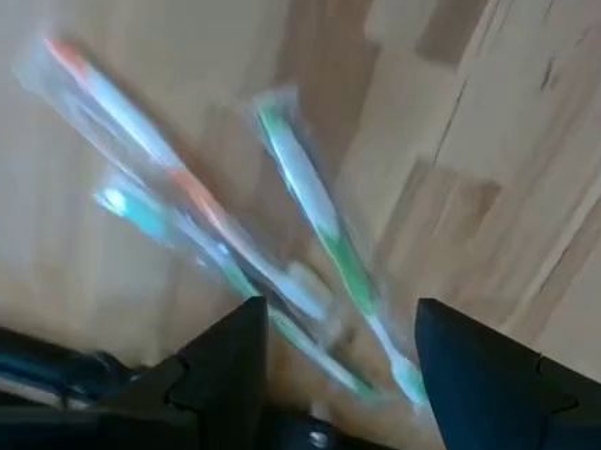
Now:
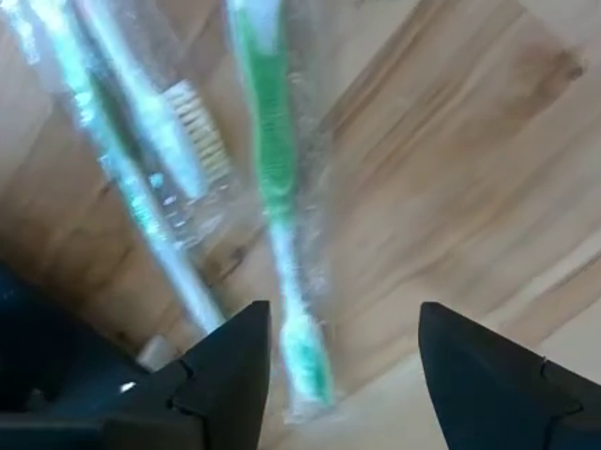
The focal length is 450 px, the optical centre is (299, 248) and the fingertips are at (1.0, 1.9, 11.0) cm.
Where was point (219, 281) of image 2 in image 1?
[345, 356]
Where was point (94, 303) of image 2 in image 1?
[275, 392]
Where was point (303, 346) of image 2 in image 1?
[408, 376]
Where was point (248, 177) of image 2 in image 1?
[345, 298]
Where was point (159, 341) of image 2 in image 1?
[318, 401]
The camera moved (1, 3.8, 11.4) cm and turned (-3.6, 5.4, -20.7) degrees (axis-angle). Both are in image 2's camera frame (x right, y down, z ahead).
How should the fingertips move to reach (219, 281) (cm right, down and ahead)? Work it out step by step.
In image 1: (345, 356)
Lens distortion: small
With the camera's turn undone = (345, 356) rotated by (3.6, -5.4, 20.7) degrees = (268, 329)
Shift in x = 268 − 219 = 49 px
Pixels from centre = 268 − 299 = -31 px
Depth = (focal length × move right − pixels from centre × move ahead) / shift = (450 × 1 − (-31) × 11.4) / 49 = (450 − (-353.4)) / 49 = 803.4 / 49 = 16.4 cm
Right of the camera = (x − centre x) × depth / focal length = (219 − 299) × 16.4 / 450 = -2.9 cm
Down from the camera = (y − centre y) × depth / focal length = (281 − 248) × 16.4 / 450 = 1.2 cm
Offset = (right, down, depth) − fingertips = (-2.9, 1.2, 16.4) − (1.0, 1.9, 11.0) = (-3.9, -0.7, 5.4) cm
Between the fingers? no
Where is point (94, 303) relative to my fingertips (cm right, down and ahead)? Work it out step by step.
In image 1: (275, 392)
Lens distortion: small
With the camera's turn undone = (275, 392) rotated by (3.6, -5.4, 20.7) degrees = (189, 339)
Shift in x = 189 − 94 = 95 px
Pixels from centre = 189 − 299 = -110 px
Depth = (focal length × move right − pixels from centre × move ahead) / shift = (450 × 1 − (-110) × 11.4) / 95 = (450 − (-1254)) / 95 = 1704 / 95 = 17.9 cm
Right of the camera = (x − centre x) × depth / focal length = (94 − 299) × 17.9 / 450 = -8.2 cm
Down from the camera = (y − centre y) × depth / focal length = (303 − 248) × 17.9 / 450 = 2.2 cm
Offset = (right, down, depth) − fingertips = (-8.2, 2.2, 17.9) − (1.0, 1.9, 11.0) = (-9.2, 0.3, 6.9) cm
Between the fingers? no
